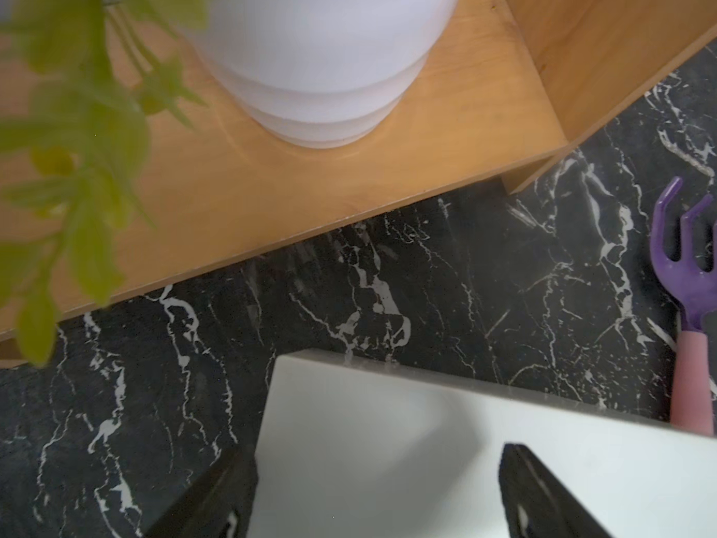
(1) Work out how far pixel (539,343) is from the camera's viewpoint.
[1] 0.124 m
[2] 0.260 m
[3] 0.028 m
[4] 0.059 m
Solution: 2
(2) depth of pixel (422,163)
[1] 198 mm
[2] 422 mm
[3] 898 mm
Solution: 1
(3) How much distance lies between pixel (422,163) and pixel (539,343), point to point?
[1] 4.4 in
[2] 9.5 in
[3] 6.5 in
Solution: 3
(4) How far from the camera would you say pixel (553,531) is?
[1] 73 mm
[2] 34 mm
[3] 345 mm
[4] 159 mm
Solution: 1
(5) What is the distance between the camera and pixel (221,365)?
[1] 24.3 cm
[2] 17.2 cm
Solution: 1
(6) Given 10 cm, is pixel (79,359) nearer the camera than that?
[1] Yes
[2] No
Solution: 2
